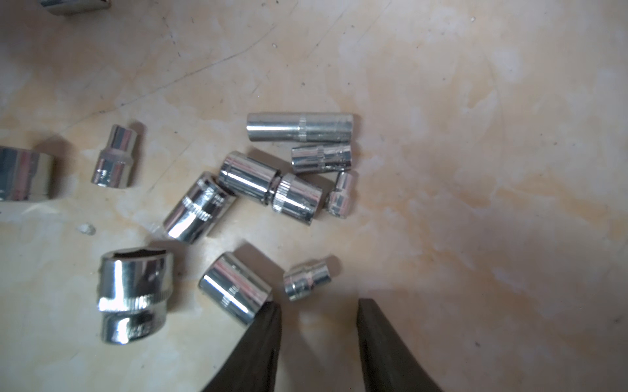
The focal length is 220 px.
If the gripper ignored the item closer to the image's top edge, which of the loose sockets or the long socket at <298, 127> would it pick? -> the loose sockets
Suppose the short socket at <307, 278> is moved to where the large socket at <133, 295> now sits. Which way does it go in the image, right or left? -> left
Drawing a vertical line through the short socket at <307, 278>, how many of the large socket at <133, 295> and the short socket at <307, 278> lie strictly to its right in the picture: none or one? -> none
